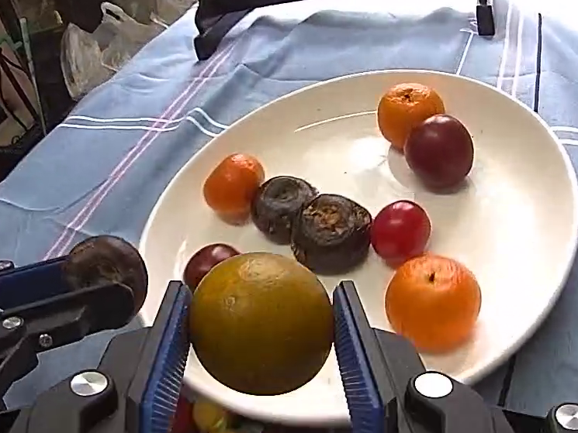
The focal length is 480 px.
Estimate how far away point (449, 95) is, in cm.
30.7
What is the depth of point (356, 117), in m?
0.344
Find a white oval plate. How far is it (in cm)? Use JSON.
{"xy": [512, 221], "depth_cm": 23.3}
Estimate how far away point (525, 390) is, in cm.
17.4
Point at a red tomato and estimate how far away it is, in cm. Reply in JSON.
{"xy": [399, 228], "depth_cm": 23.3}
